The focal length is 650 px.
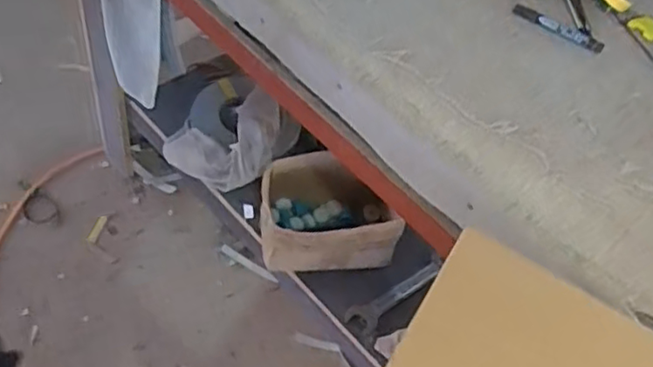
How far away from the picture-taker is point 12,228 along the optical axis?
5.208 feet

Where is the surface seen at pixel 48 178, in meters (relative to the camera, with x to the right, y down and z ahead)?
(-0.714, -0.012, 1.671)

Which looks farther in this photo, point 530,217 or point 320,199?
point 320,199

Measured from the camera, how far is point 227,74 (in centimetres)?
148.9

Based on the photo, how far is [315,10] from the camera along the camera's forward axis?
2.709 feet

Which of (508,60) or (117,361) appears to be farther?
(117,361)

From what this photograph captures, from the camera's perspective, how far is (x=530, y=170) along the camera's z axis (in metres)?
0.749

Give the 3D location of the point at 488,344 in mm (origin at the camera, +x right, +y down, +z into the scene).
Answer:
(142, 141, 570)

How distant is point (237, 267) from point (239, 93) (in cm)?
44.6

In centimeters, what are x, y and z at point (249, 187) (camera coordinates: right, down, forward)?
(-16.3, 0.8, 136.9)

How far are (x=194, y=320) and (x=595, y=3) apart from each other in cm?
111.6

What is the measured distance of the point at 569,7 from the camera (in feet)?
3.019

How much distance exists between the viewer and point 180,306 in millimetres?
1577

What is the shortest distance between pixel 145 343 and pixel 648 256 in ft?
3.846

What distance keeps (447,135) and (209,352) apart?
3.266 feet

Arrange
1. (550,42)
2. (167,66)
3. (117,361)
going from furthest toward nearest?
(117,361) > (167,66) > (550,42)

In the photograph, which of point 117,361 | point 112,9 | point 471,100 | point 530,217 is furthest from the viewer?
point 117,361

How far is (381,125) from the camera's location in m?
0.802

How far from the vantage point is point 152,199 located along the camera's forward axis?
1.680 metres

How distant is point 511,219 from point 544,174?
0.252ft

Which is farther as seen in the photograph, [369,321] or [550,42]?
[369,321]

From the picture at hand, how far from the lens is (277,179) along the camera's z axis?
4.199ft

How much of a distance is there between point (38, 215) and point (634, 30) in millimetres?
1388
